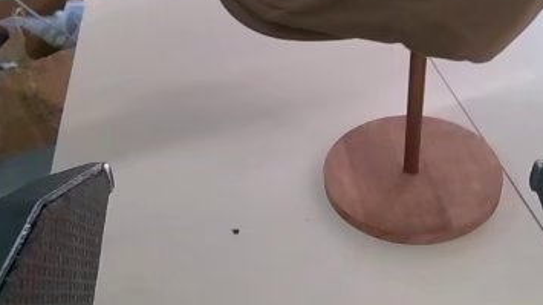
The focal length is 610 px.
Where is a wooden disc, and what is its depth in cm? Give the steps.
Position in the image: (433, 206)
Opposite edges: (325, 180), (502, 180)
Apparent span = 502 − 325 = 177 px
Physical span ≈ 13.7 cm
Distance from the camera = focal length × physical span / apparent span = 610 × 13.7 / 177 = 47.2 cm
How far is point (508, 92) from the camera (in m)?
0.57
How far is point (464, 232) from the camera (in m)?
0.44
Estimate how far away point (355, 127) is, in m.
0.56
